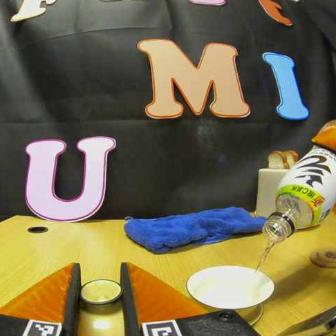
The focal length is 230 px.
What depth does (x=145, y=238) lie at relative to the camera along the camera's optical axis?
1.525 feet

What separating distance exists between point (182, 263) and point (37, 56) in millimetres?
942

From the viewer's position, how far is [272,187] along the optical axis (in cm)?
68.5

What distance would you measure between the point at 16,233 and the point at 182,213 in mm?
559

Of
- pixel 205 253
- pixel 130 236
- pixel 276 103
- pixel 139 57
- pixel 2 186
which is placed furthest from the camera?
pixel 276 103

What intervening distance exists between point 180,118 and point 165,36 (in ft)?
1.285

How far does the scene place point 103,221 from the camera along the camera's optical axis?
26.80 inches

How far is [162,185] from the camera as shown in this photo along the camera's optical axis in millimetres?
777

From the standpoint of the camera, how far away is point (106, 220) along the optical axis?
0.704m

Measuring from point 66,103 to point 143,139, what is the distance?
32.4 centimetres

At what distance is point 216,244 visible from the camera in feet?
1.581

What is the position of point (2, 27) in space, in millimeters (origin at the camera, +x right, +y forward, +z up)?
(-691, 600, 762)

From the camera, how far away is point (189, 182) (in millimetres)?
794

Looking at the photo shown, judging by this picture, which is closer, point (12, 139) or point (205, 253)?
point (205, 253)

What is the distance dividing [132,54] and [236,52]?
45.2 centimetres

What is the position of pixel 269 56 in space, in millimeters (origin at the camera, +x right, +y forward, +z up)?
(530, 858, 576)

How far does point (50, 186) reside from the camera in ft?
2.116

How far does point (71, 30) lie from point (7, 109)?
0.466m

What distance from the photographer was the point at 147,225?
1.764ft

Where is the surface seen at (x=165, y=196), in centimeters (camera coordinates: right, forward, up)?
(-0.9, 78.1, -11.5)

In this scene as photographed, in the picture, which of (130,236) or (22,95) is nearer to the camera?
(130,236)

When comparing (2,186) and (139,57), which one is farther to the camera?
(139,57)

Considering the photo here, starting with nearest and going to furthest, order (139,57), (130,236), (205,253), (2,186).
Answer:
(205,253), (130,236), (2,186), (139,57)
